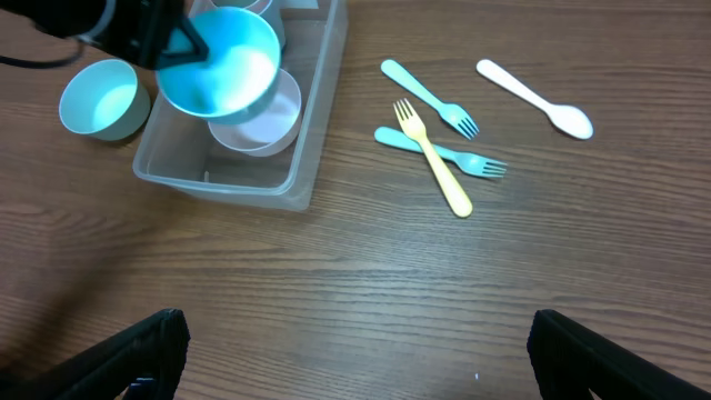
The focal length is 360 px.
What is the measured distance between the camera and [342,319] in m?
0.393

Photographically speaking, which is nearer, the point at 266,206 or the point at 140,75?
the point at 266,206

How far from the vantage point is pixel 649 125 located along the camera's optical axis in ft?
1.319

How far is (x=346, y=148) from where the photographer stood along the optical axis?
1.504ft

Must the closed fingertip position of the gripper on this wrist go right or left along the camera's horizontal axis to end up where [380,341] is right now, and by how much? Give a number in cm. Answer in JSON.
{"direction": "right", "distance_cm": 3.0}

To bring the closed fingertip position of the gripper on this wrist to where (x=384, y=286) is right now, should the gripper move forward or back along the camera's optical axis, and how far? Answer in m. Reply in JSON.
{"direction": "forward", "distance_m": 0.302}

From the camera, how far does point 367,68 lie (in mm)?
493

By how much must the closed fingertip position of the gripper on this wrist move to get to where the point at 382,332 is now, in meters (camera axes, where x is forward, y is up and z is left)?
(0.286, -0.107, -0.032)

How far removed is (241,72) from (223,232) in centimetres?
19.3

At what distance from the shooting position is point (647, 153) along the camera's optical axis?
0.392 m

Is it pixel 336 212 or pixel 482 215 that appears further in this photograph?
pixel 336 212

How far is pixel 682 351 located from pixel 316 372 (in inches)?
13.78

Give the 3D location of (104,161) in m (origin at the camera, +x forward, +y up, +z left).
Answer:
(0.518, 0.053, 0.358)

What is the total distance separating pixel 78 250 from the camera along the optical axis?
47.8 centimetres

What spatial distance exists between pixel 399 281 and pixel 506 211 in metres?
0.142

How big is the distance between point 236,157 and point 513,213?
35.2cm

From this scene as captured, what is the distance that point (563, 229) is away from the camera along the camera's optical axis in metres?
0.383

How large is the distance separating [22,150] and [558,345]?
737 millimetres

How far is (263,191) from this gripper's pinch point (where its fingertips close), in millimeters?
269

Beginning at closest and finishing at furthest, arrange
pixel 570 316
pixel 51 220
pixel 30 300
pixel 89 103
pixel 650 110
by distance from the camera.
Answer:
pixel 570 316 < pixel 650 110 < pixel 30 300 < pixel 51 220 < pixel 89 103

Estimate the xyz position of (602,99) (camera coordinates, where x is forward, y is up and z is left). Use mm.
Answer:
(421, 117, -295)

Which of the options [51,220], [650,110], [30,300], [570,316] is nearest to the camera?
[570,316]

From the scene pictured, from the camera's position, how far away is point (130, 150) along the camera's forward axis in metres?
0.516

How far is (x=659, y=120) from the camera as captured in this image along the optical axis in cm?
40.2

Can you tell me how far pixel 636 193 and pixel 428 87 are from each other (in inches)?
10.31

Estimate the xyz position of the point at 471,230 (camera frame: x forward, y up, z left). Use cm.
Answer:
(39.9, -3.6, -13.2)
